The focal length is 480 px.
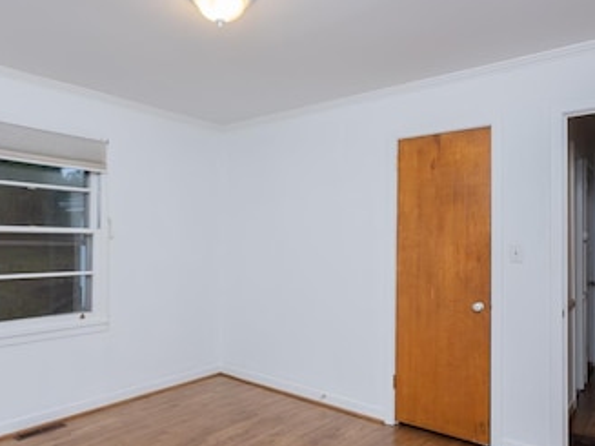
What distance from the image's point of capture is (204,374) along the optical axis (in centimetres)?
472

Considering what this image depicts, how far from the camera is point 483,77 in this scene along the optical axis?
11.3 feet

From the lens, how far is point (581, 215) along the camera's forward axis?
189 inches

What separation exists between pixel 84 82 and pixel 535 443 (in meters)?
3.97

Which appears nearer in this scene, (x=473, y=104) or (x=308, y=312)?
(x=473, y=104)

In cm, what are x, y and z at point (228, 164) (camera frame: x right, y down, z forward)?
(-75, -60, 499)

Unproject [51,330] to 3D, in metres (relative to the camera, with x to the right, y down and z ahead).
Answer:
(-1.88, 0.82, 3.46)

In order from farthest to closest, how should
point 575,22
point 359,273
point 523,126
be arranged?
point 359,273 → point 523,126 → point 575,22

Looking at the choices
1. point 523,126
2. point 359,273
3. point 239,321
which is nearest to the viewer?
point 523,126

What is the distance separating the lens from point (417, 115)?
146 inches

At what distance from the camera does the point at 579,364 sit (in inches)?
183

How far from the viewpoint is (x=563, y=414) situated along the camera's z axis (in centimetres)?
308

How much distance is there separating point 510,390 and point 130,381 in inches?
116

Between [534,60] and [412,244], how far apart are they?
1418 mm

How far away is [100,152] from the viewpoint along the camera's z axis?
3.80 m

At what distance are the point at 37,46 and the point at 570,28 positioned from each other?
3076 millimetres

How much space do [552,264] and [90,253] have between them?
3331 mm

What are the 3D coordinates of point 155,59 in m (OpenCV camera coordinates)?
(-0.94, -1.07, 3.09)

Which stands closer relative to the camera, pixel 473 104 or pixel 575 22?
pixel 575 22

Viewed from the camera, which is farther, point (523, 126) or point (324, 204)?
point (324, 204)

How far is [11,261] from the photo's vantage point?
130 inches

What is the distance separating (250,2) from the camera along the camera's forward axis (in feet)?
7.68

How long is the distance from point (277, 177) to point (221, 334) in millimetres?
1749
